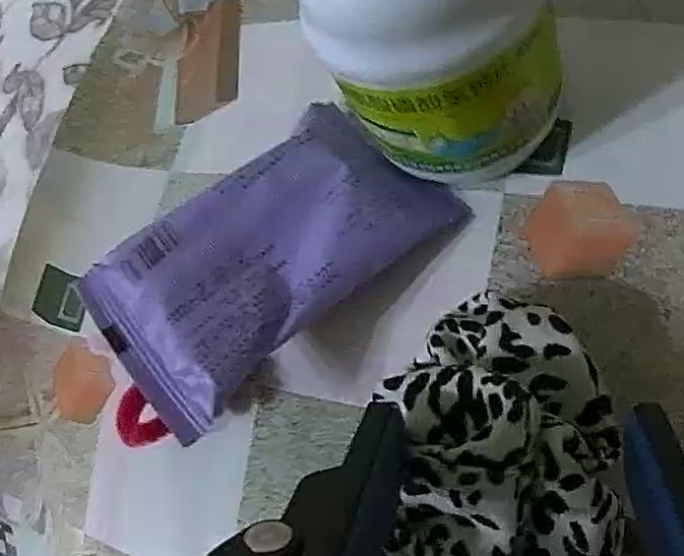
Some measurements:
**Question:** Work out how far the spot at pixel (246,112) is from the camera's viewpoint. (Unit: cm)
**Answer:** Somewhere near 22 centimeters.

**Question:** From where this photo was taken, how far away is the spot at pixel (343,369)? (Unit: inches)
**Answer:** Around 7 inches.

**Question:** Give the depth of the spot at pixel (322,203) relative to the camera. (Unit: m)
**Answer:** The depth is 0.17 meters.

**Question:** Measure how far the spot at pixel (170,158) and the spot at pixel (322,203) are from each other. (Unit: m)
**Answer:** About 0.09 meters apart.

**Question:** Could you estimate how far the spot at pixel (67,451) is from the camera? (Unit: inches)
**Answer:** Maybe 8 inches.

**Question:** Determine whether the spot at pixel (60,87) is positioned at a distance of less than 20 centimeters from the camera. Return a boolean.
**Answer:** false

